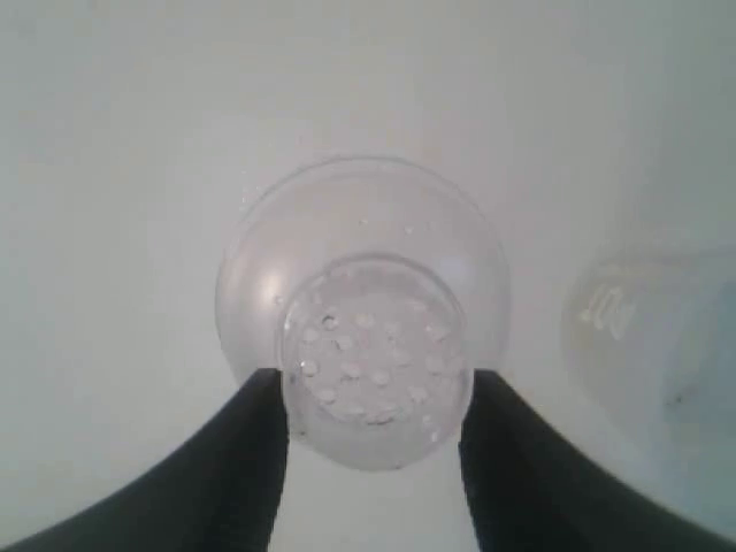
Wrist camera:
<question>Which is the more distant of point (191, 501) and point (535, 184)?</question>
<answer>Point (535, 184)</answer>
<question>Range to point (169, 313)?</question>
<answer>0.325 m</answer>
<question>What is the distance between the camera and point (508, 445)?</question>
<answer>0.088 m</answer>
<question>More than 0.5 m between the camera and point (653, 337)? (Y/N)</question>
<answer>N</answer>
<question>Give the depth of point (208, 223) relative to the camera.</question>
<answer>0.326 m</answer>
